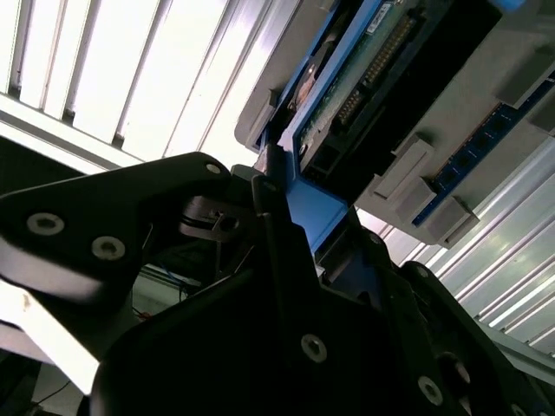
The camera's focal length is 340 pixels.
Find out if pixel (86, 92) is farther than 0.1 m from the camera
yes
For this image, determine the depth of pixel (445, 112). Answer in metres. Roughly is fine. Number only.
0.25
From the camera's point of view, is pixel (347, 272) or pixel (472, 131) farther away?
pixel (472, 131)
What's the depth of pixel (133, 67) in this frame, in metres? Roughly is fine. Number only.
0.24
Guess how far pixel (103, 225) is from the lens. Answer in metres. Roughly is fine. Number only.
0.07
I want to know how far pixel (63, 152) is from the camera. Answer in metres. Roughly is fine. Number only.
0.28
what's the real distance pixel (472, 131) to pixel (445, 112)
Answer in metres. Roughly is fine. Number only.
0.03
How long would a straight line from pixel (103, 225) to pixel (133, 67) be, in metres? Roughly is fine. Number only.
0.21
